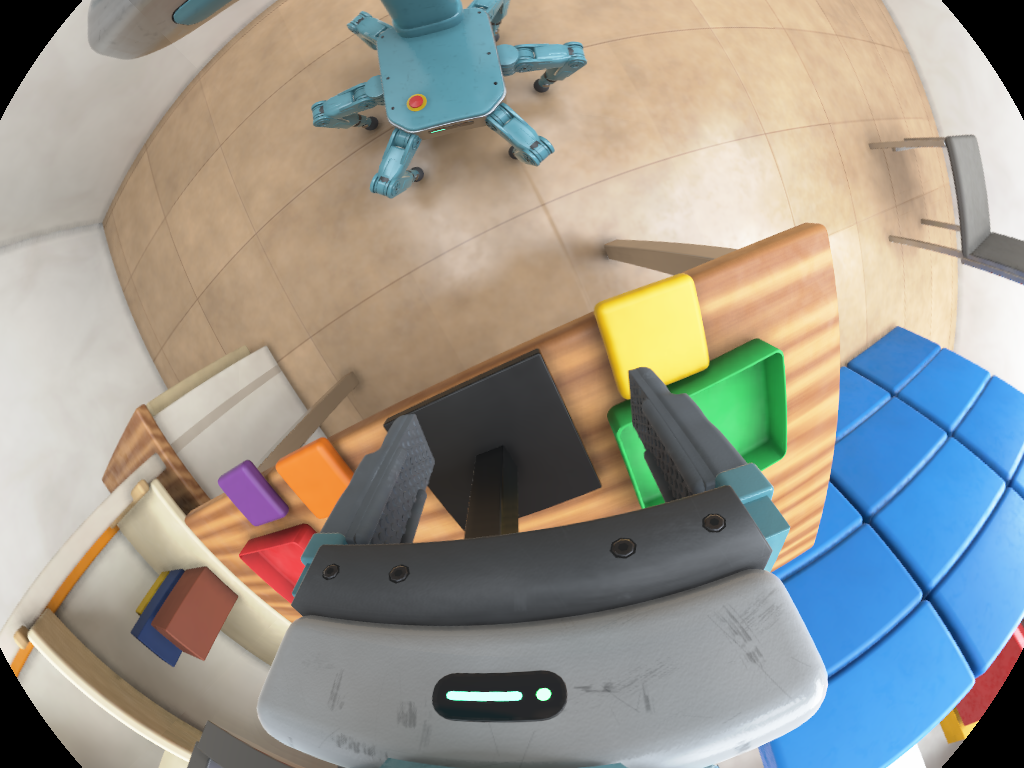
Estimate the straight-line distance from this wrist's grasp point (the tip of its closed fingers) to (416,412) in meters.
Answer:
0.173

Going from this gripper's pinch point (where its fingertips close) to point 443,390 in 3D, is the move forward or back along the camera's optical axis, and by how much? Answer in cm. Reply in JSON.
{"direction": "forward", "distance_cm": 16.1}

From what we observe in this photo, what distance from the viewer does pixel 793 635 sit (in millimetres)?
28

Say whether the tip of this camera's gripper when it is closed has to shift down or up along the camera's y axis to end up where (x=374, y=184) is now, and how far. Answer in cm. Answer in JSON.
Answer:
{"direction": "up", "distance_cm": 49.2}

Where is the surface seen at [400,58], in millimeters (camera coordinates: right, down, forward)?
(-263, -766, 531)

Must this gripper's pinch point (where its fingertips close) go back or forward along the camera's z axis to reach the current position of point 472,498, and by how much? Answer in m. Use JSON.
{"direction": "forward", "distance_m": 0.108}

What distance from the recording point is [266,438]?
37.06 inches

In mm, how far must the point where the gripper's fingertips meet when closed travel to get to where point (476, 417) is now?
154

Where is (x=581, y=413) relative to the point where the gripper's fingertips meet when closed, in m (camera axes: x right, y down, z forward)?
(0.059, 0.012, 0.165)

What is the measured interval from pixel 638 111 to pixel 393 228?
2.793 feet

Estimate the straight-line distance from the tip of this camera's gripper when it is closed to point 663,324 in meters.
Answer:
0.171

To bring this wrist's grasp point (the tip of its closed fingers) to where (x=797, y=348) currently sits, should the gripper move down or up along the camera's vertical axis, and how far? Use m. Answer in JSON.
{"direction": "up", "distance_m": 0.055}

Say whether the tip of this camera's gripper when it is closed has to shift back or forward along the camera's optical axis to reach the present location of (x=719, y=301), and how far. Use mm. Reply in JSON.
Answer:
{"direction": "forward", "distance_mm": 120}

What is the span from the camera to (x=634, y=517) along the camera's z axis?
6.0cm

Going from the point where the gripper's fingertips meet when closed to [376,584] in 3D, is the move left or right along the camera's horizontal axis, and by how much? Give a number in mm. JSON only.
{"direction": "left", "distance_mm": 33}

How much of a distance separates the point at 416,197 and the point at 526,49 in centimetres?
53.7

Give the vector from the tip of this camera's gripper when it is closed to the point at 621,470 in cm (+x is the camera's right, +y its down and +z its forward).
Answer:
(10.9, 7.5, 19.3)

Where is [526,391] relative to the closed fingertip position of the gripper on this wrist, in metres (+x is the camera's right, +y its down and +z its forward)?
(0.006, -0.009, 0.139)

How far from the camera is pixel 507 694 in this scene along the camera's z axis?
0.110 feet

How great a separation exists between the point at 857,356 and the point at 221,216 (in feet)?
9.246
